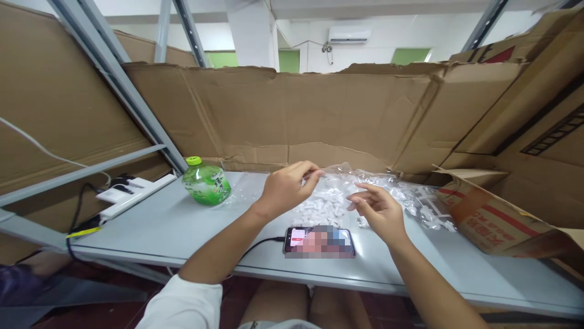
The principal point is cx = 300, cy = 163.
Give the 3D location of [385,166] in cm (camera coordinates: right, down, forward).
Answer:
(32.3, 1.4, 54.8)

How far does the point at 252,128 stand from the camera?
1.728 ft

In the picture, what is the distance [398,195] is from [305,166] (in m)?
0.388

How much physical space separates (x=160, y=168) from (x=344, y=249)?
0.781 m

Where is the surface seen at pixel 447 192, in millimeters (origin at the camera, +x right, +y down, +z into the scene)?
(440, 113, 431)

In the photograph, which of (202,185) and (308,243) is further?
(202,185)

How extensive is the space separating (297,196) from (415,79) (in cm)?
48.6

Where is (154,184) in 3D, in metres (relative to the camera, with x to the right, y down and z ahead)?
(-0.517, 0.099, 0.511)

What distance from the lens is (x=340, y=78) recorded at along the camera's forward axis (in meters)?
0.386

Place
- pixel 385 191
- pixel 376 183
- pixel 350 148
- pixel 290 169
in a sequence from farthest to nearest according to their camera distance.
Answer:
pixel 350 148 > pixel 376 183 > pixel 385 191 > pixel 290 169

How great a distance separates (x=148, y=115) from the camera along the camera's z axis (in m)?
0.475

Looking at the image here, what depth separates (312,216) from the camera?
0.384 metres

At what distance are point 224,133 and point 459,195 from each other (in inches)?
31.16

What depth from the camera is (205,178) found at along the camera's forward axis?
383mm

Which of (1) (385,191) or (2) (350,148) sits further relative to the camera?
(2) (350,148)

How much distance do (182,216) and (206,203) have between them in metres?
0.090

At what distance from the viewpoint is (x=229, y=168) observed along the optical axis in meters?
0.636

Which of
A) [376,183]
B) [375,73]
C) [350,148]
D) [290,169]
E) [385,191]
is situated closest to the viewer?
[290,169]

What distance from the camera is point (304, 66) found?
285.2 cm

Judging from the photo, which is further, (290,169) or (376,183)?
(376,183)

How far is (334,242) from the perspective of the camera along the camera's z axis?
1.038 ft

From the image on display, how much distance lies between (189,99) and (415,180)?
2.980 ft

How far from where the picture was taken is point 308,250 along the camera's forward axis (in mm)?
313
